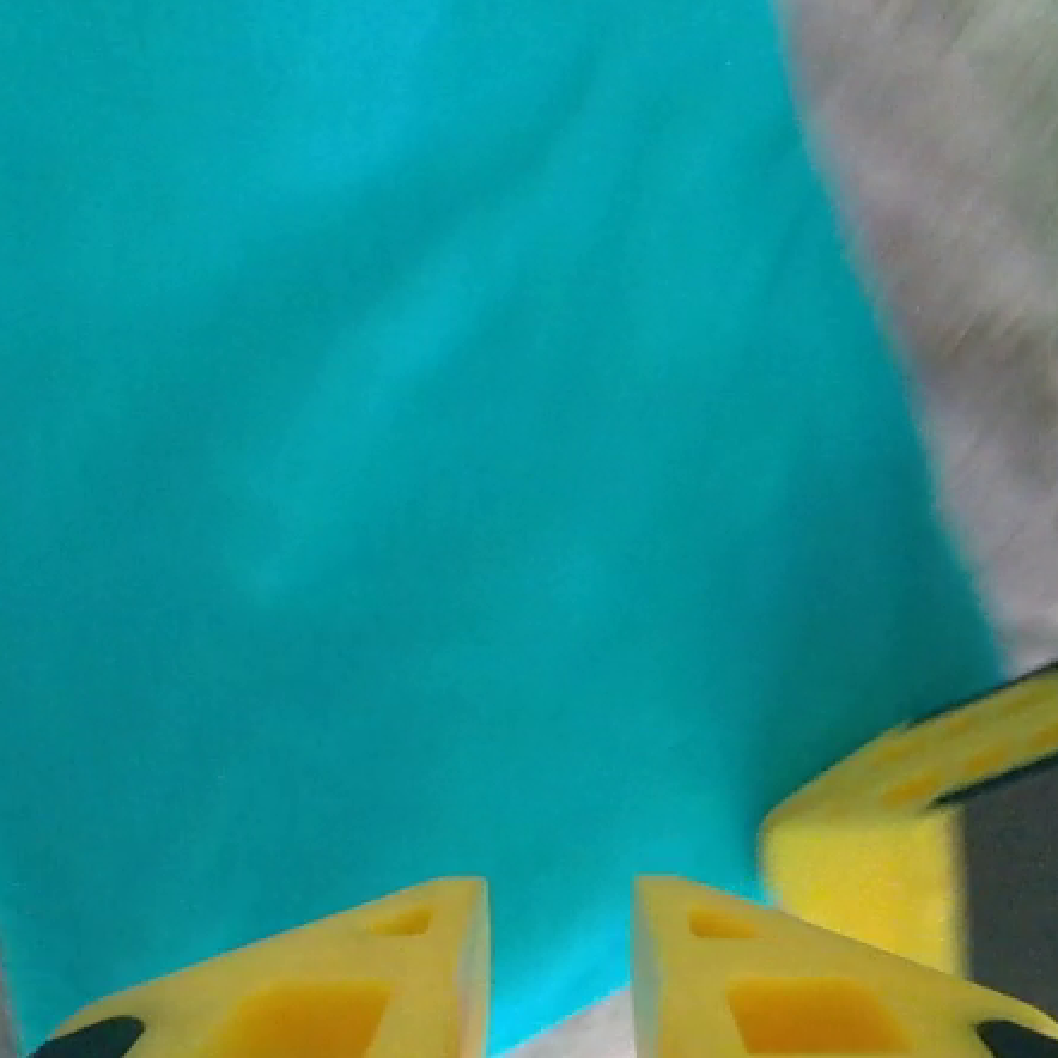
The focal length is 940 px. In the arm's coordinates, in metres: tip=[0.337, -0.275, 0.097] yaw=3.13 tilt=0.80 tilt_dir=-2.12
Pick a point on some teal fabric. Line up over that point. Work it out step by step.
Teal fabric: pixel (360, 408)
Spot straight below the gripper: (365, 872)
Offset right in the image ≈ -0.005 m
Offset up in the image ≈ 0.078 m
Image right, in the arm's axes = (cos(yaw), sin(yaw)) = (cos(3.13), sin(3.13)) = (-1.000, 0.012)
Image up, in the arm's axes = (-sin(yaw), cos(yaw)) = (-0.012, -1.000)
Move = offset right × image right + offset up × image up = -0.005 × (-1.000, 0.012) + 0.078 × (-0.012, -1.000) = (0.004, -0.078) m
Target = tip + move = (0.337, -0.275) + (0.004, -0.078) = (0.341, -0.353) m
Length of the move = √(0.004² + (-0.078)²) = 0.078 m
Lined up before the move (within 0.02 m)? 0.078 ≥ 0.02, so no
